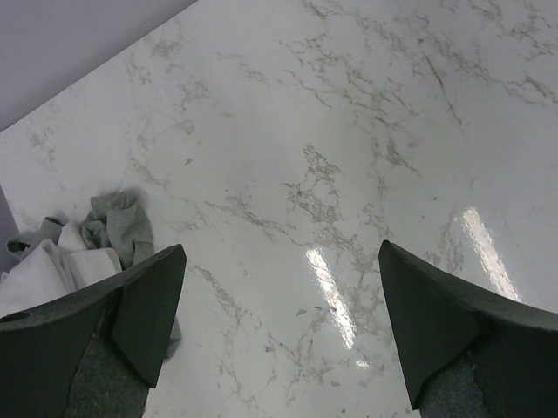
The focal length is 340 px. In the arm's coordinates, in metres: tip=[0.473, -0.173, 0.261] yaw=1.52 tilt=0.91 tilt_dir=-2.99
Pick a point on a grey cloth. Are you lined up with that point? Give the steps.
Grey cloth: at (117, 224)
Spot straight below the gripper: (336, 227)
Gap right in the picture ≈ -0.253 m
Gap up in the picture ≈ 0.004 m
Picture right, in the arm's axes = (cos(yaw), sin(yaw)) = (cos(1.52), sin(1.52)) = (0.051, 0.999)
Picture up, in the arm's axes = (-sin(yaw), cos(yaw)) = (-0.999, 0.051)
Move = gap right × picture right + gap up × picture up = -0.253 × (0.051, 0.999) + 0.004 × (-0.999, 0.051) = (-0.017, -0.253) m
Target = tip + move = (0.473, -0.173) + (-0.017, -0.253) = (0.456, -0.426) m
Length of the move = √((-0.017)² + (-0.253)²) = 0.254 m
Lined up (within 0.02 m)? 0.254 ≥ 0.02, so no
